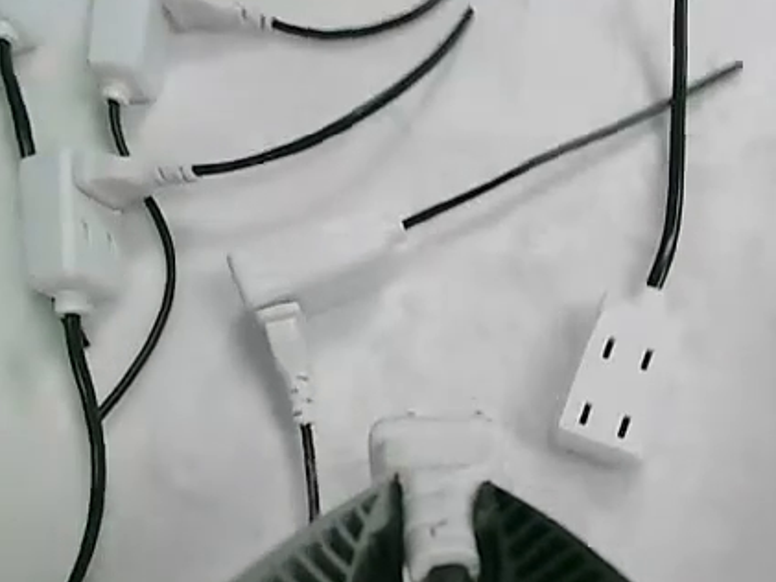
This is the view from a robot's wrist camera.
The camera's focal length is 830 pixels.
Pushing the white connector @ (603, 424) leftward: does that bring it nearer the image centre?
yes
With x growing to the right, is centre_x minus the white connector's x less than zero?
yes
